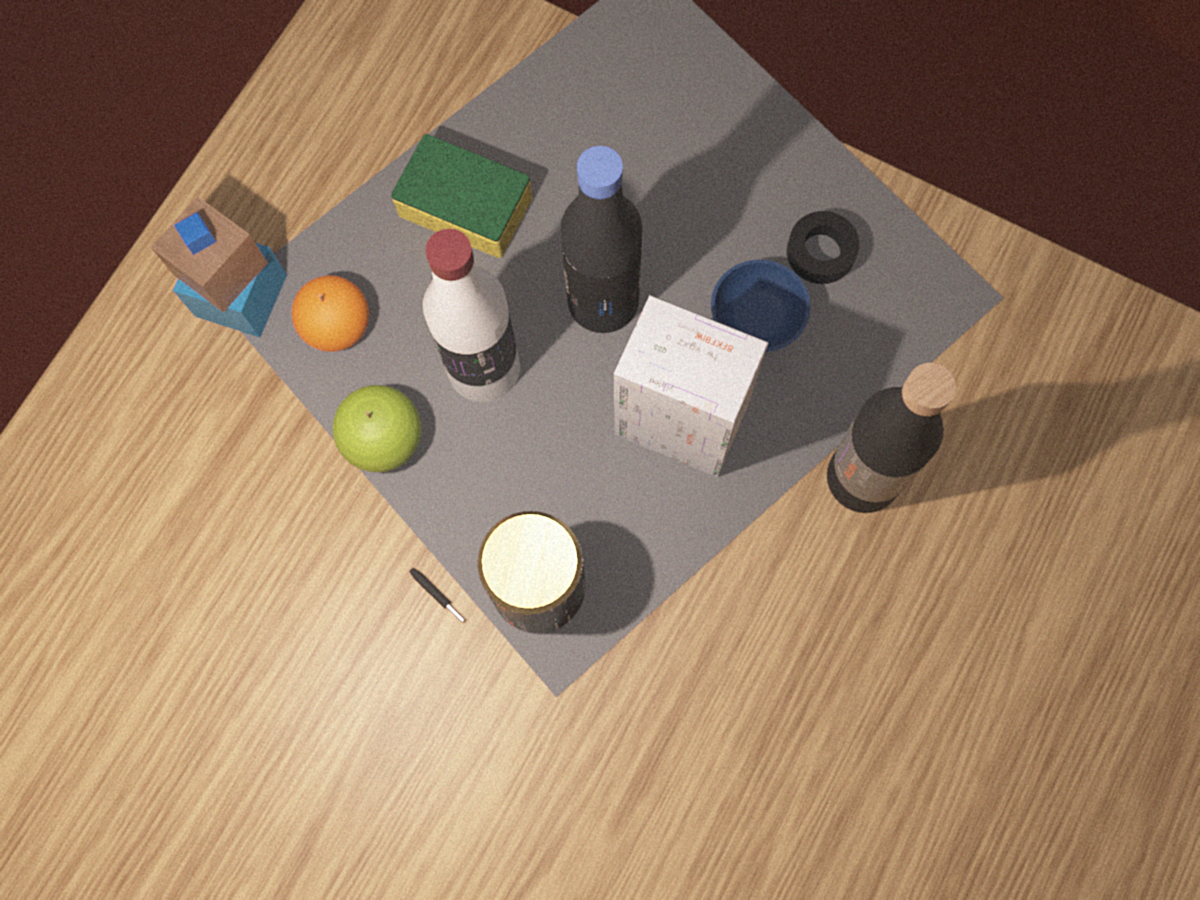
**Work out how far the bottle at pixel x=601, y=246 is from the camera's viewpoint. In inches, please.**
~36.1 inches

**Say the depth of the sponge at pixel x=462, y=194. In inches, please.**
~41.7 inches

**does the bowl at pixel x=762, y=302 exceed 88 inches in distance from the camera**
No

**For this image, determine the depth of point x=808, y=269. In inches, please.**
~41.7 inches

